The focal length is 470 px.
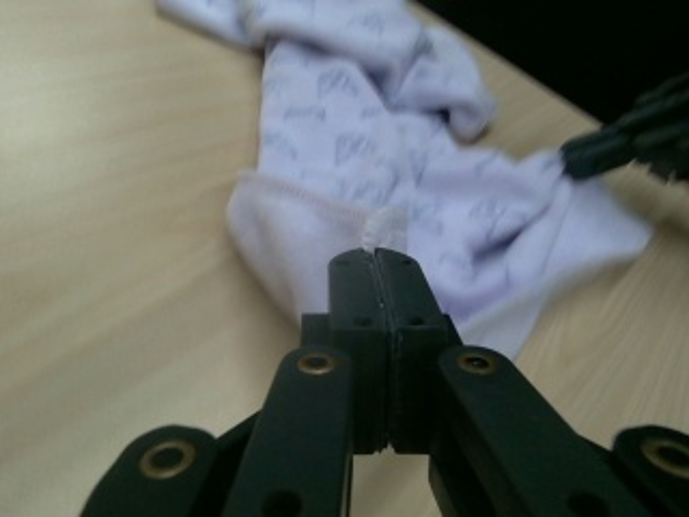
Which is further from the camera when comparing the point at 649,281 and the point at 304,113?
the point at 649,281

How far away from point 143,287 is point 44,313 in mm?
38

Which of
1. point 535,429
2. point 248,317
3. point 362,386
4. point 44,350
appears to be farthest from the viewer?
point 248,317

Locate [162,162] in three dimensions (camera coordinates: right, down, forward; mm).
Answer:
(-99, -52, 249)

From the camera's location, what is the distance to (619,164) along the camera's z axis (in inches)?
12.52

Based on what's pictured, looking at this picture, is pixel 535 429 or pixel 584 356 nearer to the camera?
pixel 535 429

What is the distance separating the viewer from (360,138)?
285mm

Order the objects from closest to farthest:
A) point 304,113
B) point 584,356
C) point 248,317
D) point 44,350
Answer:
point 44,350 < point 248,317 < point 584,356 < point 304,113

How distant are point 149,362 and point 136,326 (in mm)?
17

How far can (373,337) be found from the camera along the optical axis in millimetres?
80

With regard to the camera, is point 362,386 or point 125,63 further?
point 125,63

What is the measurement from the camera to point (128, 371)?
0.17m

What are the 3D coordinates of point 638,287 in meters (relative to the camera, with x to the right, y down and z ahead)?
(0.198, 0.020, 0.322)

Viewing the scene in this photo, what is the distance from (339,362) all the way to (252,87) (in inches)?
11.69

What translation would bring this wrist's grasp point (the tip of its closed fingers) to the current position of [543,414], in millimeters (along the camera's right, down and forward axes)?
(21, 12, -53)

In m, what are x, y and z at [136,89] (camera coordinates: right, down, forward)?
(-0.129, -0.105, 0.283)

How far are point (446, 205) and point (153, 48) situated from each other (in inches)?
8.96

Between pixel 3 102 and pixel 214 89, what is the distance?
12.1 cm

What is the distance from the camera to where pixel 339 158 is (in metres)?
0.27

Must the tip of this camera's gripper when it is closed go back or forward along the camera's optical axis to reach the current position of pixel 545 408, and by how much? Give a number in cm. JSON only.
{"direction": "back", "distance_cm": 5.2}

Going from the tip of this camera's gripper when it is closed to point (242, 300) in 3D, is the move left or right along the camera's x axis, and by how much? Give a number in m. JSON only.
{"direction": "left", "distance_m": 0.051}

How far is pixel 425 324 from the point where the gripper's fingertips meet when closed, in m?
0.04

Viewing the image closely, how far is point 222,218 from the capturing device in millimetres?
238

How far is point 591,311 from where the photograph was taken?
0.946 ft

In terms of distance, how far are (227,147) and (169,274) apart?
10.1 centimetres

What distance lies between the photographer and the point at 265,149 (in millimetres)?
267

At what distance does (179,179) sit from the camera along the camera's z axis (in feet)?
0.80
